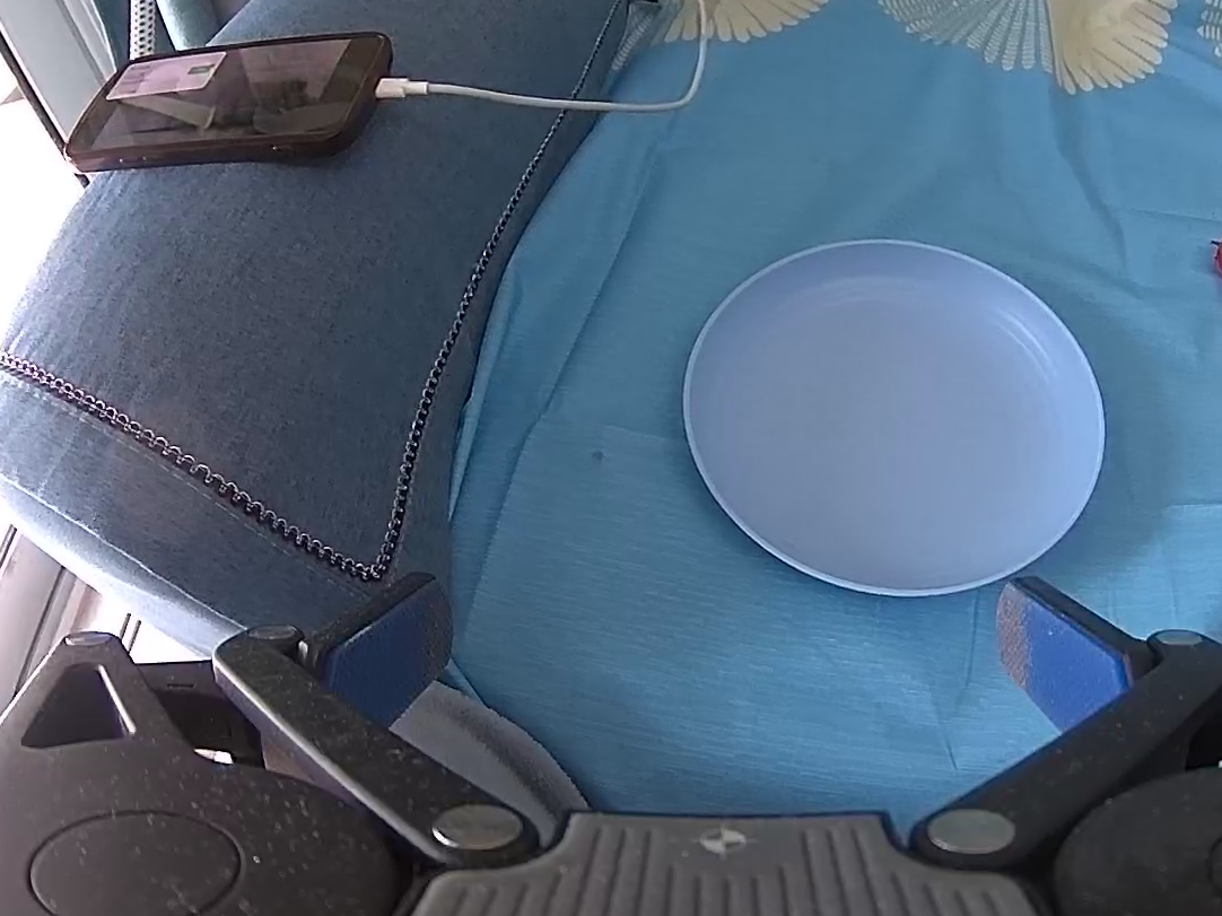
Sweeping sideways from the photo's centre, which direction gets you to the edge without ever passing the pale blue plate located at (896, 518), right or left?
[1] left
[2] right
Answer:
[1] left
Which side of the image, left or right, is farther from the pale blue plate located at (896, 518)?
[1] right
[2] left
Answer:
[2] left
